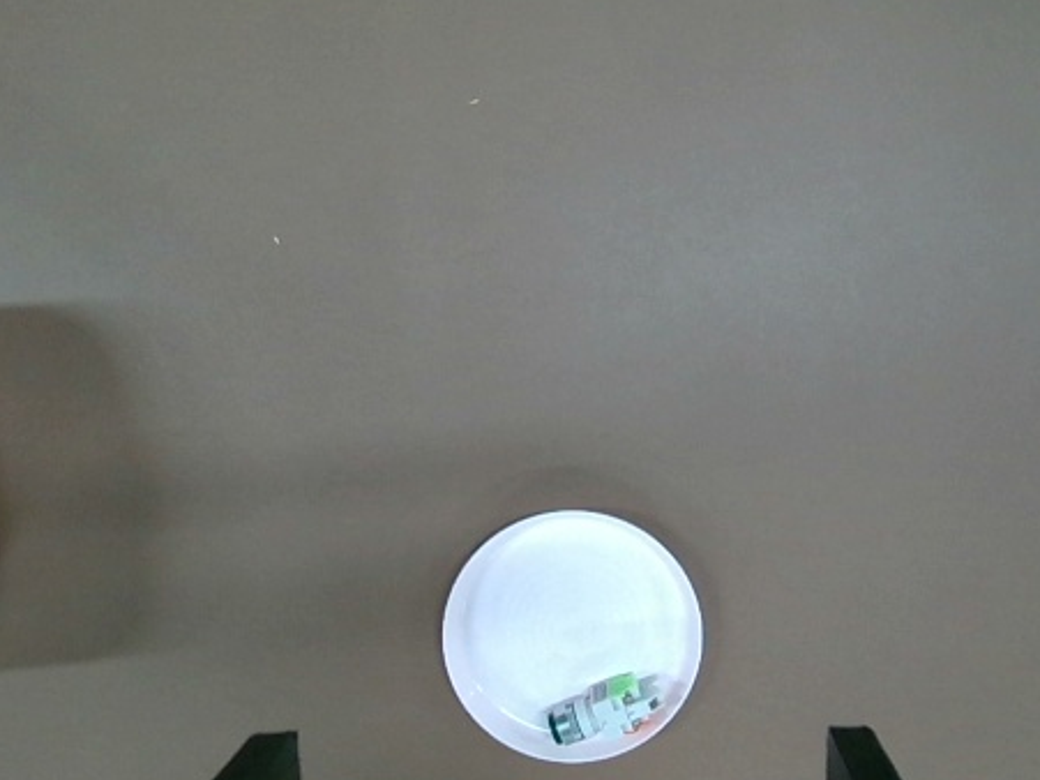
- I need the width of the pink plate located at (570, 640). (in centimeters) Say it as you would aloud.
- Eighteen centimetres.
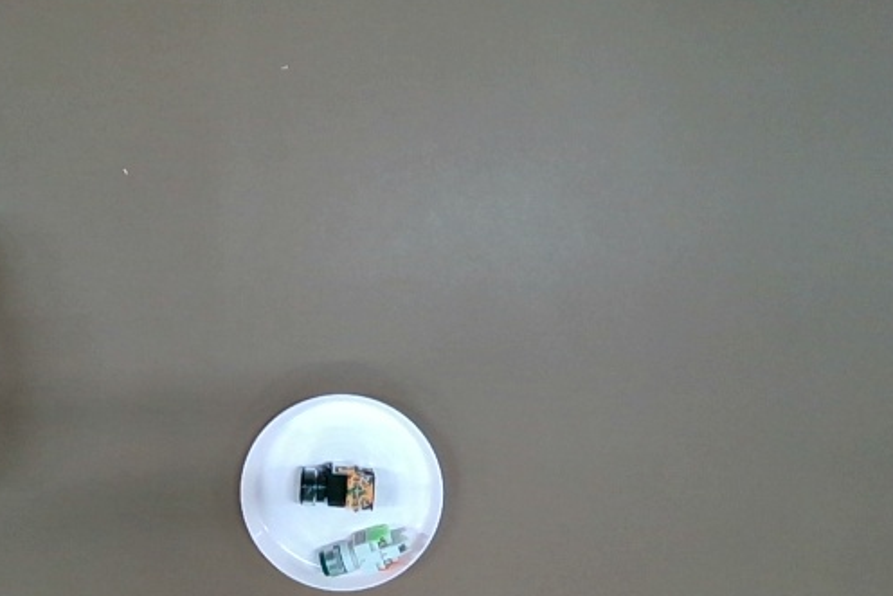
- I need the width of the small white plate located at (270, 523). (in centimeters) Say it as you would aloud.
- Nineteen centimetres.
